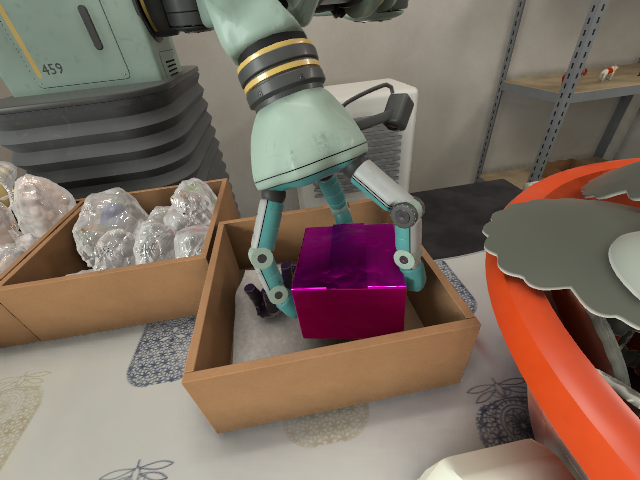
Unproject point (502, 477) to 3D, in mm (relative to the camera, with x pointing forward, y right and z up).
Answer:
(138, 87, -113)

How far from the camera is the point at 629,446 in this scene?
8.5 cm

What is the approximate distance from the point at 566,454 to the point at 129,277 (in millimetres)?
359

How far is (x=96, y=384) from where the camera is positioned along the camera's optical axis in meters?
0.28

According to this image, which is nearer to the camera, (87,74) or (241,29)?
(241,29)

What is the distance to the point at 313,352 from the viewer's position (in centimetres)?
19.7

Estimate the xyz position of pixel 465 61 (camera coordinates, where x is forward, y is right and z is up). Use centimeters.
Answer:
(155.5, 77.8, 95.4)

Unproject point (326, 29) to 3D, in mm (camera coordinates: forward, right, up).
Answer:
(1379, 31, 998)

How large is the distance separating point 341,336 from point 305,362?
5.3 cm

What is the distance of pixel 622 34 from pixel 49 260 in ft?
8.59

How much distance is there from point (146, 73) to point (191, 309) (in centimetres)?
48.4

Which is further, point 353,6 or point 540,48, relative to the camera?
point 540,48

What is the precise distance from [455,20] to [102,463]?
1.94 metres

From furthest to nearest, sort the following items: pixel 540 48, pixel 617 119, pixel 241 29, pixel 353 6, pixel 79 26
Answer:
pixel 617 119 → pixel 540 48 → pixel 79 26 → pixel 353 6 → pixel 241 29

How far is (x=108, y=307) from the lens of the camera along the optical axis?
312 mm

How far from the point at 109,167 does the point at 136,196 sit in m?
0.14

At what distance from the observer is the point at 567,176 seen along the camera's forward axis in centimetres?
21.8

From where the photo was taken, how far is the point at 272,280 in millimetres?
230

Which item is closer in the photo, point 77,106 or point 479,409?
point 479,409

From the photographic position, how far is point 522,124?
181.5 centimetres

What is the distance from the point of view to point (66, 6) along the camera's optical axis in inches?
18.86

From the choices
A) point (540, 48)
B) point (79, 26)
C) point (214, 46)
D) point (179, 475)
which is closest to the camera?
point (179, 475)

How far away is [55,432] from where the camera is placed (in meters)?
0.25
